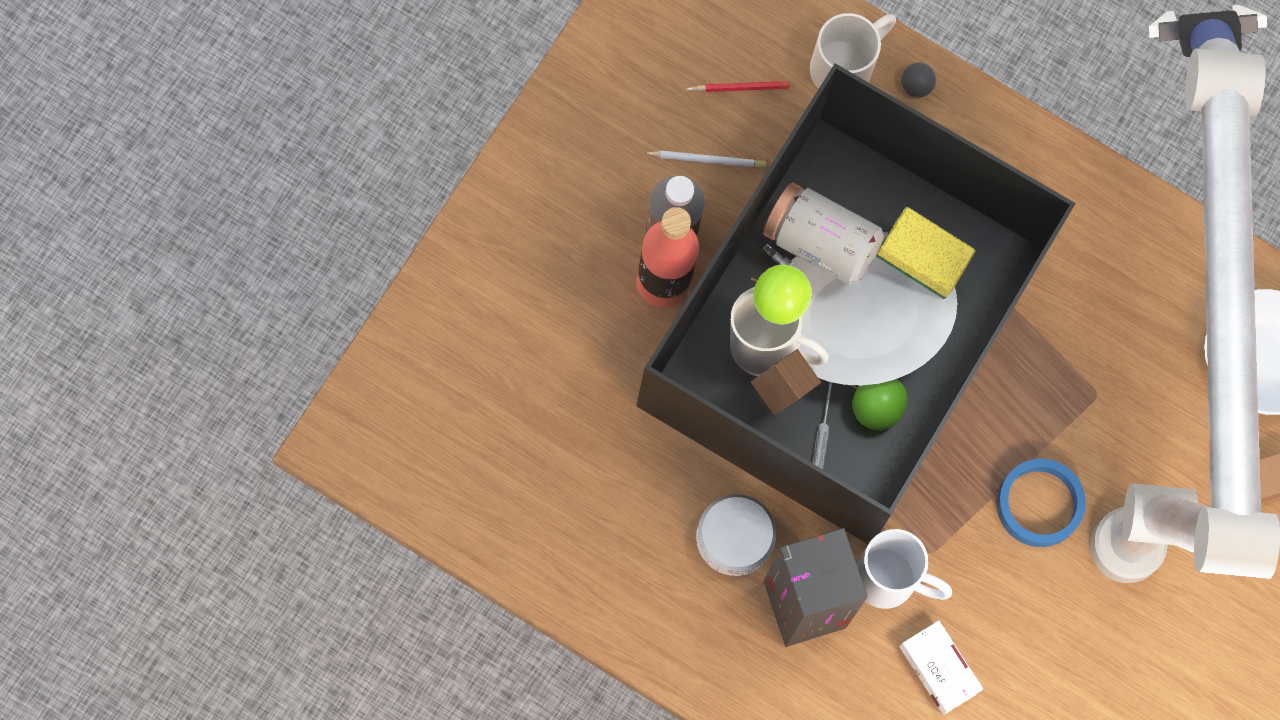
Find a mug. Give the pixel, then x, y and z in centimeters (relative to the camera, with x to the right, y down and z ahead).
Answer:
(766, 338), at (13.8, -2.4, 343.0)

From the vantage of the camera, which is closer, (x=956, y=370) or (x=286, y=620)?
(x=956, y=370)

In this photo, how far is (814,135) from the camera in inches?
139.47

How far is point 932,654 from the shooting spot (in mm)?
3375

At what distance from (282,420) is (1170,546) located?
1.391 m

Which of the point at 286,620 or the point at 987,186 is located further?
the point at 286,620

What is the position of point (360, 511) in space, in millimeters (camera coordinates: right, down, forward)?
(-304, 165, 3411)

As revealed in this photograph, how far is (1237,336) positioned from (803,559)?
1.731 ft

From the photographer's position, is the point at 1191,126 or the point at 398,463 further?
the point at 1191,126

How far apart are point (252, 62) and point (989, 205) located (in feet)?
4.469

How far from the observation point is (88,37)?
4.447 m

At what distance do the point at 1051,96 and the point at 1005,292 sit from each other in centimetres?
105.2

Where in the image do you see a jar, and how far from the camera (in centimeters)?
(823,233), 338.9 centimeters

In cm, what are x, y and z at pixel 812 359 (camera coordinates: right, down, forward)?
(18.7, -0.1, 339.6)

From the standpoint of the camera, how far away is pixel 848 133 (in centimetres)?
353.9

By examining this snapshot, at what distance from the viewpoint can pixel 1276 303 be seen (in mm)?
3497

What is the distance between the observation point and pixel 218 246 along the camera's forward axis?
4380 mm

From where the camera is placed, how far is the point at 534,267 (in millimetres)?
3490

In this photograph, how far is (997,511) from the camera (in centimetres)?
344.7
